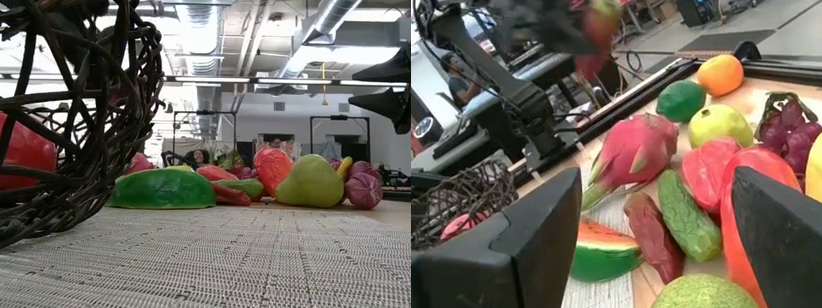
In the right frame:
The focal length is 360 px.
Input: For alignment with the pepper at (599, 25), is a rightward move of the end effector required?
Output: No
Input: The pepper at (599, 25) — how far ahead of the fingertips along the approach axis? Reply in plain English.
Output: Roughly 15.8 in.
